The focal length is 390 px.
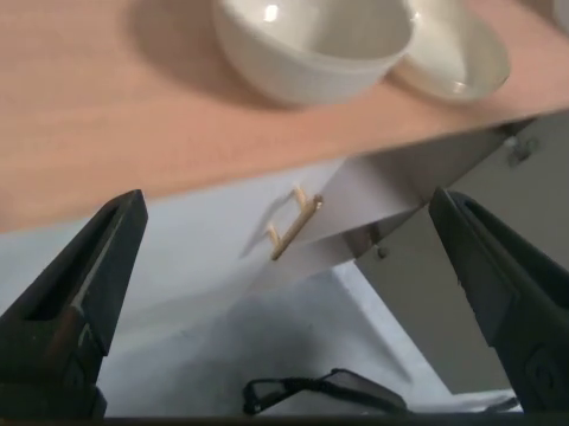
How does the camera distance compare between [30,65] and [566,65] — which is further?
[566,65]

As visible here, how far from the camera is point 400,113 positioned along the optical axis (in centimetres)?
32.9

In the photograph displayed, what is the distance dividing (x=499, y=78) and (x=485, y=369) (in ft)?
2.166

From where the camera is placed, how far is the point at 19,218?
17.9 cm

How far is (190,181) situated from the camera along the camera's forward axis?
225mm

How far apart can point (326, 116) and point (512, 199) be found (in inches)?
18.91

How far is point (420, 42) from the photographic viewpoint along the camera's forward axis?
1.329 feet

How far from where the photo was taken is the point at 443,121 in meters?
0.345

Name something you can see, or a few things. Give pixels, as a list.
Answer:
- bowl (312, 47)

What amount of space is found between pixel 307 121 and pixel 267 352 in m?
0.793

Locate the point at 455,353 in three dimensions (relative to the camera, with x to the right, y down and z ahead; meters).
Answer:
(0.373, 0.307, 0.856)

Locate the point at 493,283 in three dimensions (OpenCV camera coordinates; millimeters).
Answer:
(53, 18, 99)

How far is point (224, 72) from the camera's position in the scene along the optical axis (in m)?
0.283

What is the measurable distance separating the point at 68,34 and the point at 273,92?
145 millimetres

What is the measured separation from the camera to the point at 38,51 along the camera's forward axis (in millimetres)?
236

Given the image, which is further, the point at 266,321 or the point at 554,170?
the point at 266,321

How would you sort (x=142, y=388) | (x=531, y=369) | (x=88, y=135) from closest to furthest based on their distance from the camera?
1. (x=531, y=369)
2. (x=88, y=135)
3. (x=142, y=388)

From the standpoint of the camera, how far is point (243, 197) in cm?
35.7
